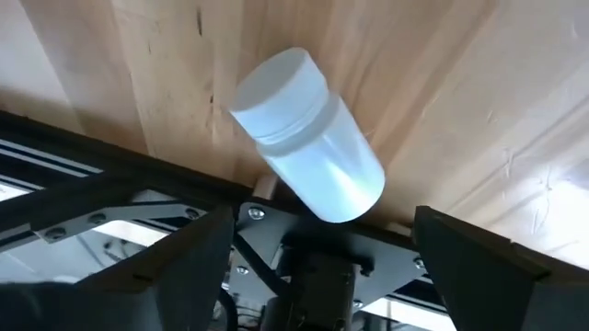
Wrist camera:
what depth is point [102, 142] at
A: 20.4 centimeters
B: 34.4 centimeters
A
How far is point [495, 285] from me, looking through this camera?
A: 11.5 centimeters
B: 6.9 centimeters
B
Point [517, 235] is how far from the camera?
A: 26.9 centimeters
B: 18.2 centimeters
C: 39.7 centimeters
B
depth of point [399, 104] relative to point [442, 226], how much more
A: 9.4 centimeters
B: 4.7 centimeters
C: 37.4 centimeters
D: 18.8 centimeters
B
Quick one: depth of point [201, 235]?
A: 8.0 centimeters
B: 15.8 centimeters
A
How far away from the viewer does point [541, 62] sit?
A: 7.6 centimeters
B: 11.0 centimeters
B
